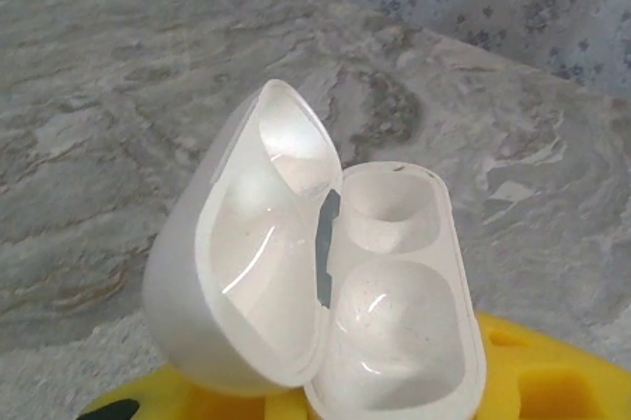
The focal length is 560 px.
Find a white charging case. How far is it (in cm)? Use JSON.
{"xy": [300, 272], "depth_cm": 7.0}
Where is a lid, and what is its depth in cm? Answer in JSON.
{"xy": [238, 282], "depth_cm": 6.0}
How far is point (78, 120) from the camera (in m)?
0.352
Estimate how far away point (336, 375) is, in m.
0.064
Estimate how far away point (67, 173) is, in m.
0.312
